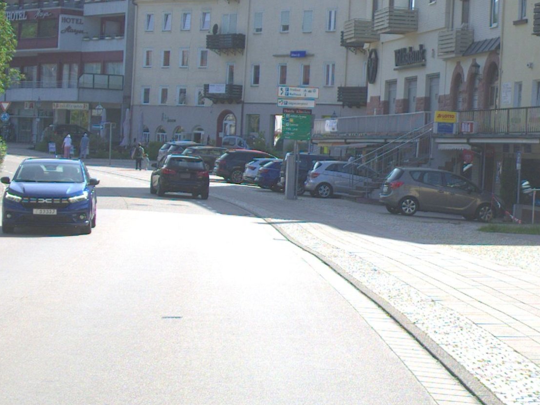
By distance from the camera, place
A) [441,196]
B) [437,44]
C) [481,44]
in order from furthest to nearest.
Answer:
[437,44], [481,44], [441,196]

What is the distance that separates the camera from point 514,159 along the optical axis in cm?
6450

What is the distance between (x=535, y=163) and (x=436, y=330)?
41.0 m

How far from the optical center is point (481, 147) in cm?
6021

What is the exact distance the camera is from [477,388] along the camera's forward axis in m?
11.6

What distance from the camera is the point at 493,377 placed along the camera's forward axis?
482 inches

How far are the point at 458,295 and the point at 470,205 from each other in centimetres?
3450

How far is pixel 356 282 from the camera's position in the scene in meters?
22.2

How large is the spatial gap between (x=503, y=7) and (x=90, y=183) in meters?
37.2

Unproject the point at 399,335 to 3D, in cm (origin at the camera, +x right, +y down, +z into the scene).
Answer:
(117, 120, 1522)

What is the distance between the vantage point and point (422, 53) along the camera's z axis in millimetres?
79445

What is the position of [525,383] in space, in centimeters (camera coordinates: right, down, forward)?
(183, 129, 1196)

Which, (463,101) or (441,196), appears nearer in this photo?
(441,196)

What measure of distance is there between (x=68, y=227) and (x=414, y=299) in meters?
17.6

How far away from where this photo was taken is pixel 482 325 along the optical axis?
16170mm

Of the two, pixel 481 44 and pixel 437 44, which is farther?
pixel 437 44

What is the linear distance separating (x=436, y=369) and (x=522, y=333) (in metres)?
3.08

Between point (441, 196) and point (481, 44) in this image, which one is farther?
point (481, 44)

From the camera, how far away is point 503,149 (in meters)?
62.5

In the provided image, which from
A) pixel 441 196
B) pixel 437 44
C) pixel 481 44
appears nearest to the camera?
pixel 441 196

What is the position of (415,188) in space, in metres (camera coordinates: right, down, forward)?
(4.71, -0.45, 54.13)

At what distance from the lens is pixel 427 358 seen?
44.2ft

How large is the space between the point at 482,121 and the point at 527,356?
46756 millimetres
